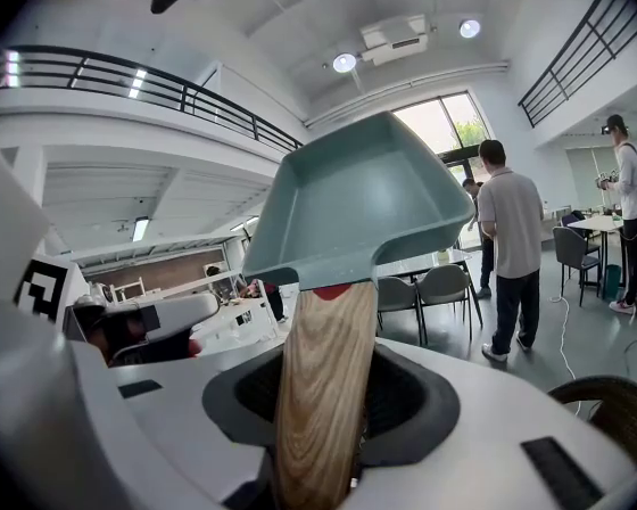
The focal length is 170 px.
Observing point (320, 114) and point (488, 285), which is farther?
point (320, 114)

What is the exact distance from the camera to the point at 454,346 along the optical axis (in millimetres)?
1187

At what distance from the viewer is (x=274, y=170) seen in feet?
8.267

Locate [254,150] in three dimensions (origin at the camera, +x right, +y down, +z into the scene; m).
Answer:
(-0.892, -1.411, 2.095)

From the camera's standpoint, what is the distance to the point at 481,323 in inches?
48.54

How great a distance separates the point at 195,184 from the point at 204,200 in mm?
707

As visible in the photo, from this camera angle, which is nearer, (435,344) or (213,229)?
(435,344)

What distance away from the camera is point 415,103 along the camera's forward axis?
3298 mm

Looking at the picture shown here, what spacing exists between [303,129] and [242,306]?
16.241ft

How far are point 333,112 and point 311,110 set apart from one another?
94.6 cm

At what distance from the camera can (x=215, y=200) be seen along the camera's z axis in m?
3.198

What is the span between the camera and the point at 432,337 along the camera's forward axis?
1438mm

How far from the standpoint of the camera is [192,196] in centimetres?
266.5

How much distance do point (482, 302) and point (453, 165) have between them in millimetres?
3571

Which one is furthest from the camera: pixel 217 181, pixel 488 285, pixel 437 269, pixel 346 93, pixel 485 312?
pixel 346 93

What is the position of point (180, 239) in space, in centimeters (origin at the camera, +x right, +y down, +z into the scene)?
(-128.1, -14.0, 138.1)

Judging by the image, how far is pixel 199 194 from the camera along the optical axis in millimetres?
2692

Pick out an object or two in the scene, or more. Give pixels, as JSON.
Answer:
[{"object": "pan", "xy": [353, 202]}, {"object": "handle", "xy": [323, 401]}]
